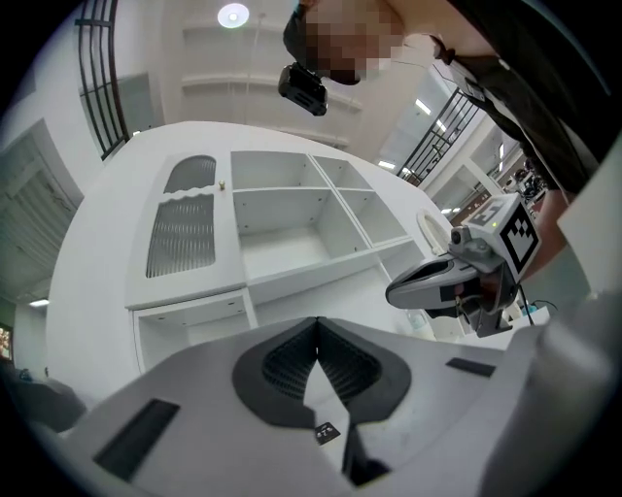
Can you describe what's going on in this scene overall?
A wide, fisheye view shows a gripper with dark jaws in front of a white cabinet with open compartments and a door with a ribbed panel. On the right, a person in dark clothing with a blurred face leans in, near another gripper device carrying a black-and-white marker. The room has pale walls and bright ceiling lights.

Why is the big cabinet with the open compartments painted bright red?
It isn't red; it's white.

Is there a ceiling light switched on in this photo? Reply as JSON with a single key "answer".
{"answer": "yes"}

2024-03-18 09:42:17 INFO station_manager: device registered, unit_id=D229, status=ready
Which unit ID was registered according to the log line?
The registered unit ID is D229.

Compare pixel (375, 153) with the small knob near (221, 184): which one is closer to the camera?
The small knob near (221, 184)

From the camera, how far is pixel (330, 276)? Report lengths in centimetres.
53.4 centimeters

